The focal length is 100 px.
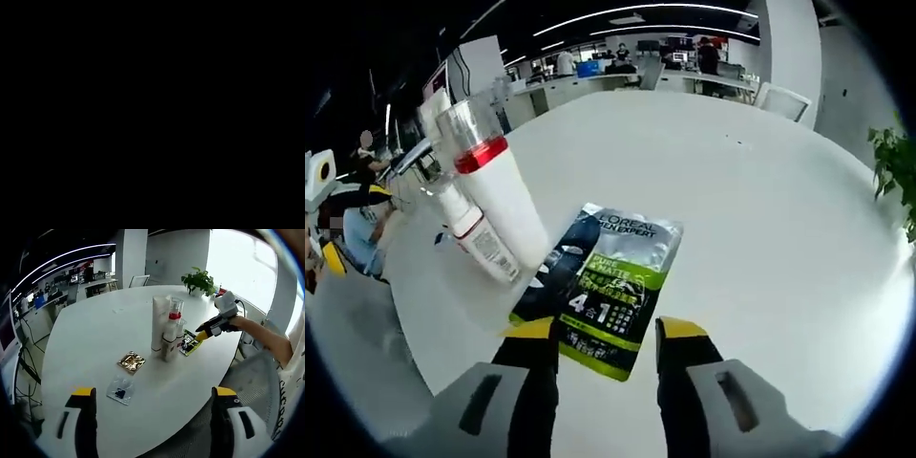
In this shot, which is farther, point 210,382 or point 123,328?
point 123,328

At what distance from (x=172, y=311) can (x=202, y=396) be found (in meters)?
0.237

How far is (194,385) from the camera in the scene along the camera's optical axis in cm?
24.0

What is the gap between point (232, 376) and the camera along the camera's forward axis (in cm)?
24.3

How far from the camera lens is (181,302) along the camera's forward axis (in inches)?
9.31

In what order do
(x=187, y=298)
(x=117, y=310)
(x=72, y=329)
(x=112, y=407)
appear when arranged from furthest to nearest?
1. (x=187, y=298)
2. (x=117, y=310)
3. (x=72, y=329)
4. (x=112, y=407)

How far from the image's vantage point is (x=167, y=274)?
8.463 feet

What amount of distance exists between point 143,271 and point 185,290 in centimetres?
214.8

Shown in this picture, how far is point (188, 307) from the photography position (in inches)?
26.20

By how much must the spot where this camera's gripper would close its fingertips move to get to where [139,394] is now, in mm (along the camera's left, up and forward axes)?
(35, -73, 92)

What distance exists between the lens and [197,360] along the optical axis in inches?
12.00

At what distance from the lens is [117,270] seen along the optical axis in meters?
2.272

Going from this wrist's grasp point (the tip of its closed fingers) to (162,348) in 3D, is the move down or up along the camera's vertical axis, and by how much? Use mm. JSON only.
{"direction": "up", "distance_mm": 35}

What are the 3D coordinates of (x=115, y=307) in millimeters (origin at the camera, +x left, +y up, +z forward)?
(247, 223, 576)

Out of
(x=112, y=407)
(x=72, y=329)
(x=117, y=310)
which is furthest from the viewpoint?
(x=117, y=310)

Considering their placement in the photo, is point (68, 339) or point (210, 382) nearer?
point (210, 382)

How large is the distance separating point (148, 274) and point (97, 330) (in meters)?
3.610

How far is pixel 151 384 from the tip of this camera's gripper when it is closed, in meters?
0.129

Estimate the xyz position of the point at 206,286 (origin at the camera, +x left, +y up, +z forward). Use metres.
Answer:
(-0.515, 0.564, 0.779)

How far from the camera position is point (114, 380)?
0.237 metres

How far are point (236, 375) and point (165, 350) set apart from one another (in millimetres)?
260

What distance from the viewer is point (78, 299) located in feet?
4.997

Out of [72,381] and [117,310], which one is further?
[117,310]

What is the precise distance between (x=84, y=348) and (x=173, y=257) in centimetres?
323.2

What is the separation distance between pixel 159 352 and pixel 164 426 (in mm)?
198

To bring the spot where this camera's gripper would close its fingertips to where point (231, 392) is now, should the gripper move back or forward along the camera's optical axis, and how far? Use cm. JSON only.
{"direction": "back", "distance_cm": 5.2}

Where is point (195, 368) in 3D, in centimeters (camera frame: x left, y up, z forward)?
(-12.4, -7.6, 28.3)
